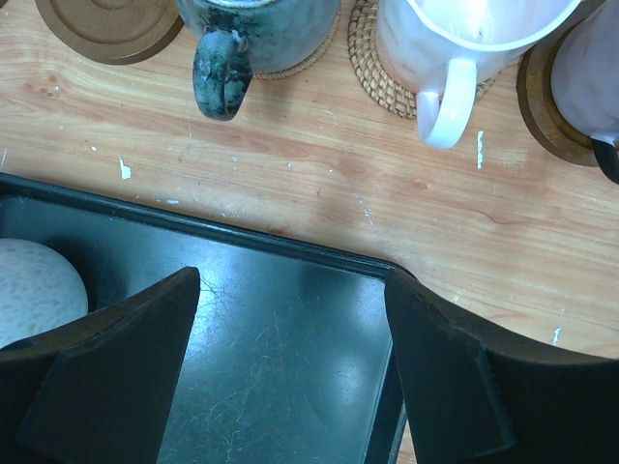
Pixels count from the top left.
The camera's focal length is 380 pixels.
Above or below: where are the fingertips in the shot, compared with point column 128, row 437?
above
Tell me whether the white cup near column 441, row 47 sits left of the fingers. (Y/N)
N
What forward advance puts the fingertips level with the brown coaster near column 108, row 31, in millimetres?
190mm
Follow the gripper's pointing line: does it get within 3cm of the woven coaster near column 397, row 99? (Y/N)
N
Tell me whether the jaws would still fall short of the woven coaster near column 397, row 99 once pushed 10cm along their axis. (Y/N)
Y
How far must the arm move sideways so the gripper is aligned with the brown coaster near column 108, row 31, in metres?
left: 0.13m
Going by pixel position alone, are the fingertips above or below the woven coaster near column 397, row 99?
below
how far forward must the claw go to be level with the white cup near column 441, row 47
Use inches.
4in
